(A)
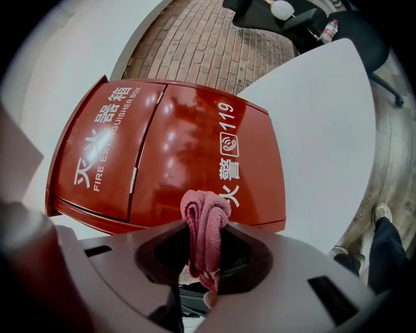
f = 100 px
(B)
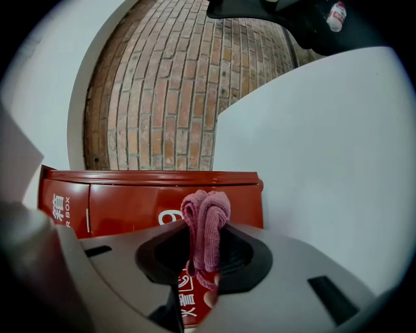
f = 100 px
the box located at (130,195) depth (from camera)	11.5 cm
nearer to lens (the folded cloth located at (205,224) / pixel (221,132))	The folded cloth located at (205,224)
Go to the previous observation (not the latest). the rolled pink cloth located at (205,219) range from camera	8.3 cm
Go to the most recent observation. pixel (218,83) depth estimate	39.8 cm
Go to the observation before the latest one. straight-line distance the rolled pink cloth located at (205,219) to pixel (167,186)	7.4 cm
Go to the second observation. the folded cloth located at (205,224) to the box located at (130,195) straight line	11.2 cm
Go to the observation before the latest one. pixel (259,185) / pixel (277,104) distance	27.6 cm
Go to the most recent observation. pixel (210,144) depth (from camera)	47.2 cm
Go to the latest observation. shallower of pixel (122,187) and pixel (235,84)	Pixel (122,187)
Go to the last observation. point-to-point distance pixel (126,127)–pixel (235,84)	59.1 cm
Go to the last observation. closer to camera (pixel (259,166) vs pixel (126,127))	Pixel (259,166)
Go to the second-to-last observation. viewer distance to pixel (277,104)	23.4 cm
